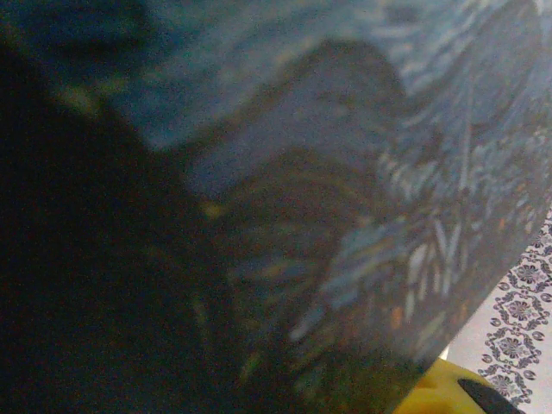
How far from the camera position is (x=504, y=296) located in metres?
0.545

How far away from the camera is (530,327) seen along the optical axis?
51.6 centimetres

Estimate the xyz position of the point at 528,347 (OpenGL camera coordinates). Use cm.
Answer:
(39.3, -20.9, -51.2)

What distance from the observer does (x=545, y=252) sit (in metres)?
0.529

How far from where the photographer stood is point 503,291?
0.548 meters

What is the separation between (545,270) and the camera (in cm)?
52.3

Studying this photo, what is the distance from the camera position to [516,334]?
524 millimetres

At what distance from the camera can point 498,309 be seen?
0.544 meters

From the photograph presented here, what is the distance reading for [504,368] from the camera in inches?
20.53

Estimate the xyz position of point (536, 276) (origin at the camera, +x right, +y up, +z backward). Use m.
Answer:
(0.418, -0.105, -0.528)

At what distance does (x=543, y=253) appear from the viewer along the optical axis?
530 mm

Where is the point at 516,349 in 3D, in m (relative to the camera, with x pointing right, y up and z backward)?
(0.381, -0.216, -0.519)
